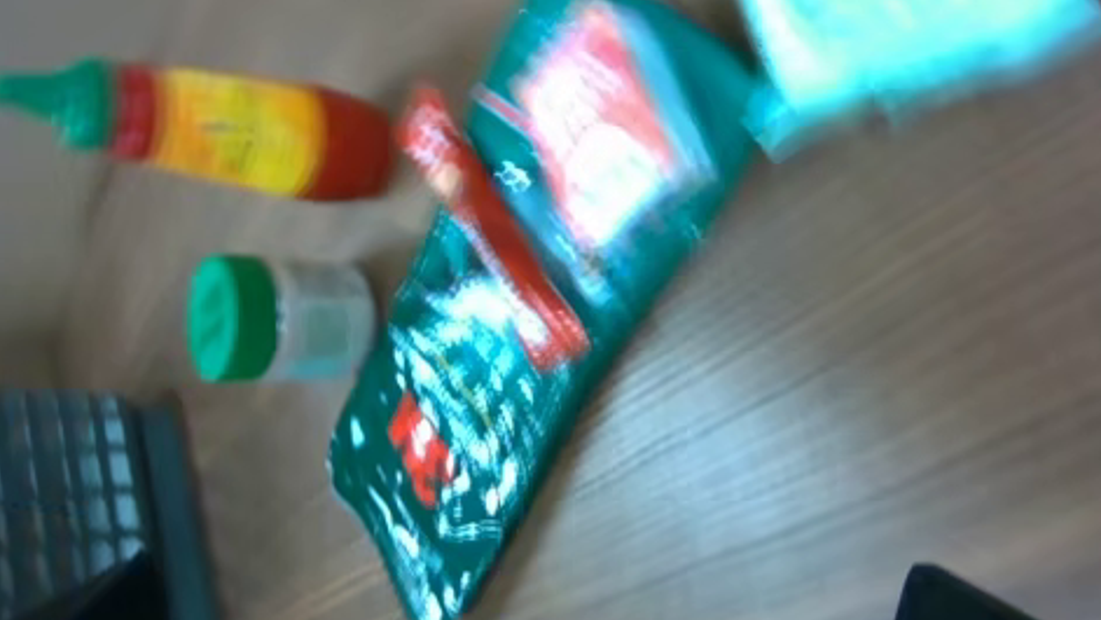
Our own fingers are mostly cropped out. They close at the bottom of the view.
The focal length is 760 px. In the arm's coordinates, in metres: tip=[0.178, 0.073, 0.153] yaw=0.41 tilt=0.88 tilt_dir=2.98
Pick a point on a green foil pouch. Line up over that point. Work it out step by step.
Green foil pouch: at (494, 373)
Going straight down, the gripper lands at: (958, 449)
Gap right in the picture ≈ -0.181 m
Gap up in the picture ≈ 0.013 m
Picture right, in the arm's axes = (cos(yaw), sin(yaw)) = (cos(0.41), sin(0.41)) = (0.917, 0.399)
Picture up, in the arm's axes = (-sin(yaw), cos(yaw)) = (-0.399, 0.917)
Move = gap right · picture right + gap up · picture up = -0.181 · (0.917, 0.399) + 0.013 · (-0.399, 0.917) = (-0.171, -0.060) m
New position = tip + move = (0.178, 0.073) + (-0.171, -0.060) = (0.007, 0.013) m
Length of the move = √((-0.171)² + (-0.060)²) = 0.181 m
Lined up already (within 0.02 m)? 0.181 ≥ 0.02, so no
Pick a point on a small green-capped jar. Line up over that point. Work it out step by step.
Small green-capped jar: at (277, 317)
Going straight down, the gripper lands at: (958, 449)
Gap right in the picture ≈ -0.290 m
Gap up in the picture ≈ 0.038 m
Picture right, in the arm's axes = (cos(yaw), sin(yaw)) = (cos(0.41), sin(0.41)) = (0.917, 0.399)
Picture up, in the arm's axes = (-sin(yaw), cos(yaw)) = (-0.399, 0.917)
Move = gap right · picture right + gap up · picture up = -0.290 · (0.917, 0.399) + 0.038 · (-0.399, 0.917) = (-0.281, -0.081) m
New position = tip + move = (0.178, 0.073) + (-0.281, -0.081) = (-0.103, -0.008) m
Length of the move = √((-0.281)² + (-0.081)²) = 0.292 m
Lined up already (within 0.02 m)? 0.292 ≥ 0.02, so no
